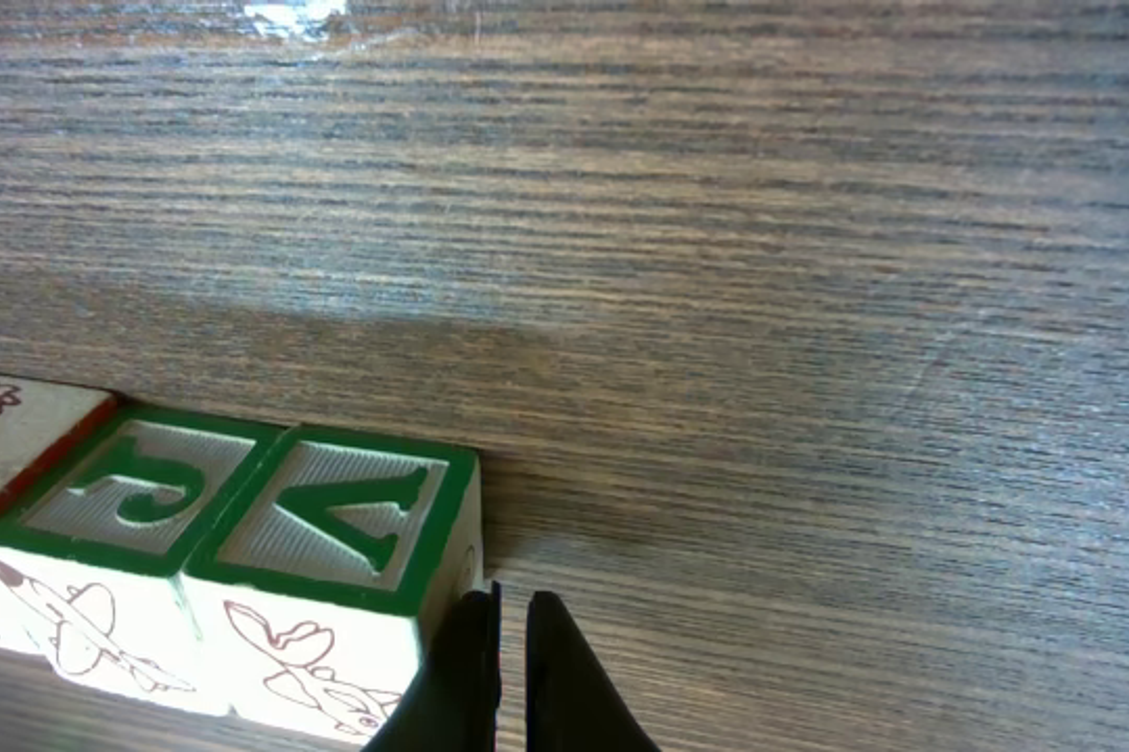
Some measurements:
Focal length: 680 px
Query: Panning a tight window horizontally from the airplane drawing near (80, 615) toward the shell-and-W cube near (335, 562): is that a pan to the left or right?
Result: Right.
Query: Nudging the shell-and-W cube near (335, 562) so it sits nearer the image's vertical centre line means moving it which way, left or right?
Result: Right.
